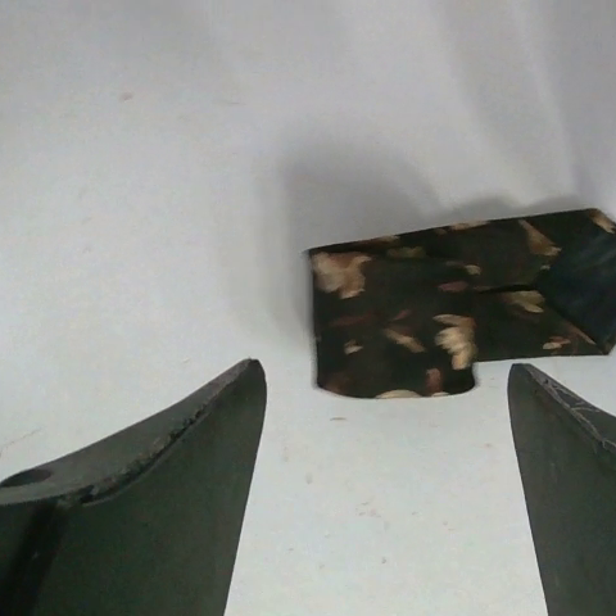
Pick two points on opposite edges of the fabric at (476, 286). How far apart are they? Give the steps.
Physical span ≈ 7.4 cm
Edges: (468, 224), (487, 360)
Span in pixels = √((487 − 468)² + (360 − 224)²) = 137 px
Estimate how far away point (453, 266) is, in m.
0.263
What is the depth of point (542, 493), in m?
0.114
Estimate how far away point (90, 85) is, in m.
0.301
